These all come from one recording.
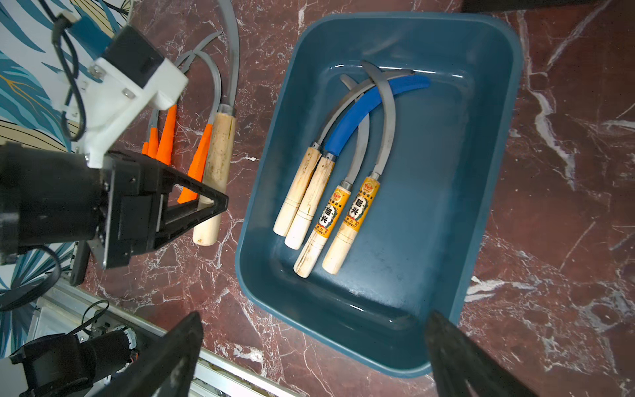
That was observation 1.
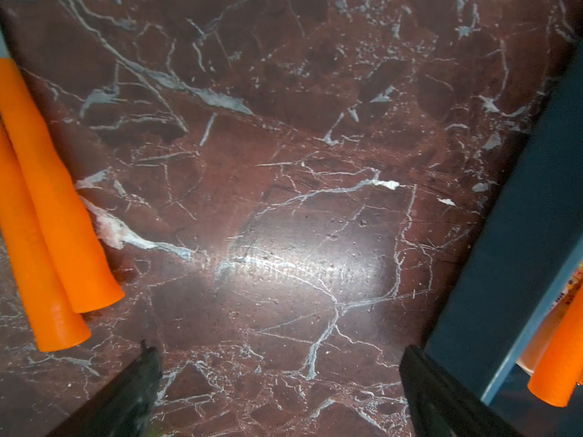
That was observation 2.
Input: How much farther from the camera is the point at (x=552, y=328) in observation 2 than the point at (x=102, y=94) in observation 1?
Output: 5.7 centimetres
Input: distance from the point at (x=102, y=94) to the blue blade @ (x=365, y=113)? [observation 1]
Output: Approximately 27.5 centimetres
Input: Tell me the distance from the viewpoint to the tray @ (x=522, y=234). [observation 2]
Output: Approximately 16.1 centimetres
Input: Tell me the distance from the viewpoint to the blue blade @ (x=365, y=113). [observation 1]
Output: Approximately 31.4 centimetres
